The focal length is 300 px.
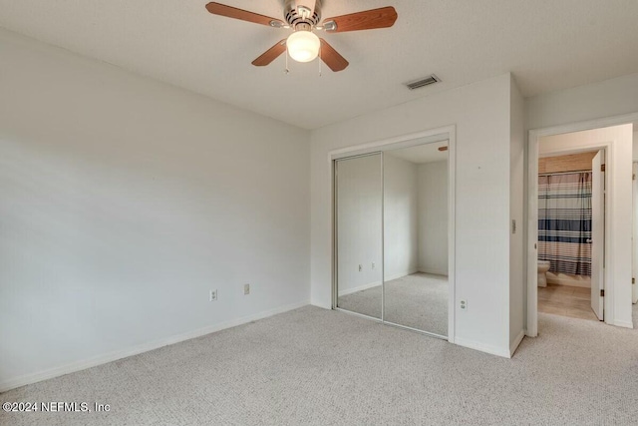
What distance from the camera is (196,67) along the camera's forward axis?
8.71 feet

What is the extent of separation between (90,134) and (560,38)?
374 centimetres

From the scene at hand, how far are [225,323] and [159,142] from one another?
2.06 meters

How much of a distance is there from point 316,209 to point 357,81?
1.95 m

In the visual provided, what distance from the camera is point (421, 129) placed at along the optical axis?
3.28 metres

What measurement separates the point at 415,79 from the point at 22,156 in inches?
129

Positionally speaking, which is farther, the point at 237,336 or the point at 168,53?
the point at 237,336

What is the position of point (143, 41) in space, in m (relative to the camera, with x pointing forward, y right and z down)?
(2.28, -1.33, -1.29)

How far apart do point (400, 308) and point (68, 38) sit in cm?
403

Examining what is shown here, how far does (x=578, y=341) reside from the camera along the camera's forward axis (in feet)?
9.92

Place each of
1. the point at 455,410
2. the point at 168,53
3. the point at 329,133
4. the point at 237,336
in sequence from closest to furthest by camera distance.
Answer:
1. the point at 455,410
2. the point at 168,53
3. the point at 237,336
4. the point at 329,133

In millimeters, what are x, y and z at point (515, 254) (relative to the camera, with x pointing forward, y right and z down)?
(2869, 1873, 398)

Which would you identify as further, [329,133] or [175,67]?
[329,133]

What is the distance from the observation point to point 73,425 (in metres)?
1.83

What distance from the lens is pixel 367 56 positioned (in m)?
2.45

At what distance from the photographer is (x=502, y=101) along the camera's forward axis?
2.73 metres

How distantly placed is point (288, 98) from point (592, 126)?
3006 millimetres

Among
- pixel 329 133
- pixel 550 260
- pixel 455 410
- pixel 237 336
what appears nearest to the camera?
pixel 455 410

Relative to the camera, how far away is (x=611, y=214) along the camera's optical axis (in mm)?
3514

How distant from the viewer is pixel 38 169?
230 cm

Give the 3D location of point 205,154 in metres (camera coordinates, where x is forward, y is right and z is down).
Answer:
(3.27, -1.23, -0.64)

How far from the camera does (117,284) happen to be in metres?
2.65

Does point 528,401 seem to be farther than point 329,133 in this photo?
No
